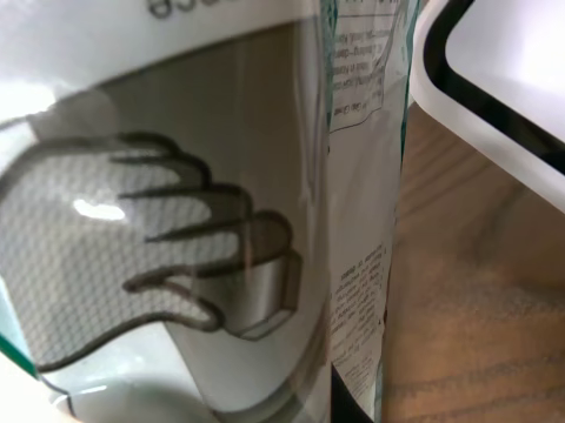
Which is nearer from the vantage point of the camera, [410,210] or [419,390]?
[419,390]

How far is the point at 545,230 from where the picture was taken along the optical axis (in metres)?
0.166

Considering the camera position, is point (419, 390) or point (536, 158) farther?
point (419, 390)

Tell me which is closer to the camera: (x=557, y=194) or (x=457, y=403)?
(x=557, y=194)

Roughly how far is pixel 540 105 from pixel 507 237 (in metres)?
0.089

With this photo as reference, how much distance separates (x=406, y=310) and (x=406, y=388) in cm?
4.0

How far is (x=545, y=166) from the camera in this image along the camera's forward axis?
0.344 feet

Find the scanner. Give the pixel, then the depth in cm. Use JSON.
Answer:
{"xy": [551, 82], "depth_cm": 10.4}

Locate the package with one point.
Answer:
[127,235]

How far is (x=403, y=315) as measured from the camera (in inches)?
8.25

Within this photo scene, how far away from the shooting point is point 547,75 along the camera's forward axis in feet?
0.342

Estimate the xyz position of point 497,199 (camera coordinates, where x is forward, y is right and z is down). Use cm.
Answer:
(18.4, 10.2, -0.6)

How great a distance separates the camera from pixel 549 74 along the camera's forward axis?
0.341ft

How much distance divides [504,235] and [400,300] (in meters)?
0.063

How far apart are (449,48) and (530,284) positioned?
111mm

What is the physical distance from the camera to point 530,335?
0.164 metres

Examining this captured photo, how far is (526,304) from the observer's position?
167mm

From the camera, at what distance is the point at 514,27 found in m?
0.108

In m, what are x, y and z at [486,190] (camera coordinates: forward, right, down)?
(0.188, 0.099, -0.010)
